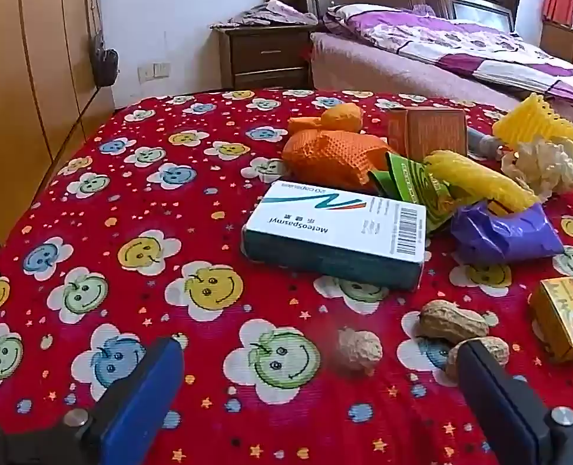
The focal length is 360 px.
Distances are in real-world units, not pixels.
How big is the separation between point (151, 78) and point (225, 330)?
2014mm

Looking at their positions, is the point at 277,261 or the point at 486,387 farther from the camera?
the point at 277,261

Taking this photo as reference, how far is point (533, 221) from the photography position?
0.173 metres

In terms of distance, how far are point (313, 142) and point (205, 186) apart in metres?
0.082

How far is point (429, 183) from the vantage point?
202 mm

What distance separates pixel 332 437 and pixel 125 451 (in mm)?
74

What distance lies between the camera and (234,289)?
0.173 meters

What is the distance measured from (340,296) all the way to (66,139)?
107.7 cm

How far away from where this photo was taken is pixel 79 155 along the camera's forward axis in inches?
12.43

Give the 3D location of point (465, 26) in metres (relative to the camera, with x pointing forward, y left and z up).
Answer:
(1.739, -1.048, 1.265)

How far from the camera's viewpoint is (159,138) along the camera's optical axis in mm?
330

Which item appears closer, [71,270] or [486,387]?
[486,387]

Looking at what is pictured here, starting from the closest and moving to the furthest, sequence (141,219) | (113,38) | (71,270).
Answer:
1. (71,270)
2. (141,219)
3. (113,38)

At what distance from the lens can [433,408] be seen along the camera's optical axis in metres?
0.118

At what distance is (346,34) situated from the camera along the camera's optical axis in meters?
1.574

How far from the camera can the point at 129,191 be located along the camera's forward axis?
251mm

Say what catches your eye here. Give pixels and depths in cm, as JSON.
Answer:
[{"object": "purple wrapper", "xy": [503, 235], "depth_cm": 16.2}, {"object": "brown carton", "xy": [435, 132], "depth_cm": 23.8}, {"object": "small yellow box", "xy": [567, 321], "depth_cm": 12.3}, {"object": "red smiley-flower cloth", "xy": [267, 441], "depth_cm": 11.4}]

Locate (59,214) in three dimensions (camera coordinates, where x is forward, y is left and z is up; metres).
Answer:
(0.231, 0.169, 0.014)
